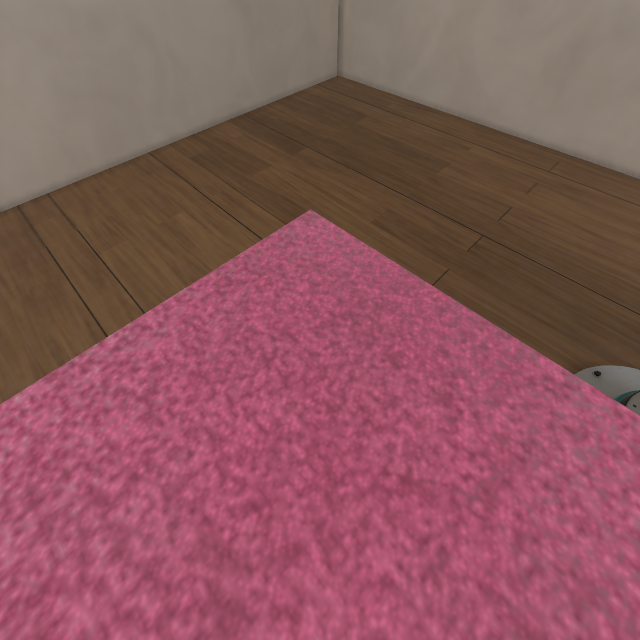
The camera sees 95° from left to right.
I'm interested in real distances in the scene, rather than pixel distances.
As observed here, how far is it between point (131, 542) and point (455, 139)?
2.357m

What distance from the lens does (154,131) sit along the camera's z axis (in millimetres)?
1797

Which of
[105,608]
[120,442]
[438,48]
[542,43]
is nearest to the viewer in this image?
[105,608]

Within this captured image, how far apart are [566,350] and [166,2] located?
247.7cm

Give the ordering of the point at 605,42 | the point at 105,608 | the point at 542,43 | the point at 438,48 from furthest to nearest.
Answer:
the point at 438,48
the point at 542,43
the point at 605,42
the point at 105,608

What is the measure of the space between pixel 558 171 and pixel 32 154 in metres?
2.844

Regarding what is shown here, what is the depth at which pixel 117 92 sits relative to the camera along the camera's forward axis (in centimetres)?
157.1

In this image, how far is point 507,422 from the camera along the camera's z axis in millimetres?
211

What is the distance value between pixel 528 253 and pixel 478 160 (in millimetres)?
783

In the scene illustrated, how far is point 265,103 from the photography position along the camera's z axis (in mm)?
2194

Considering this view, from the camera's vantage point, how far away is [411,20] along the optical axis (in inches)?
75.01

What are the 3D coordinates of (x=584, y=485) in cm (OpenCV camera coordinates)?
(17.2, 10.8, 18.8)

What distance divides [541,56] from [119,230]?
2.432 metres

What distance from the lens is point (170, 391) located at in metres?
0.227

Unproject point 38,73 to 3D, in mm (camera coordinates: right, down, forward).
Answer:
(-1307, -1145, 1342)

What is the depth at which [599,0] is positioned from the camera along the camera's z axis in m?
1.350

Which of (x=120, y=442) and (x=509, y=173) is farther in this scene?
(x=509, y=173)

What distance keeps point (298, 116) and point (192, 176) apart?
3.128 feet

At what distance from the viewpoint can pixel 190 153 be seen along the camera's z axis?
5.985ft

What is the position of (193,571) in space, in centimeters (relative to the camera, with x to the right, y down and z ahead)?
(-7.3, 14.6, 16.8)

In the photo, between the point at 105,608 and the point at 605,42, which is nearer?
the point at 105,608

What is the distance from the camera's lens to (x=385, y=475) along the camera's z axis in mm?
193
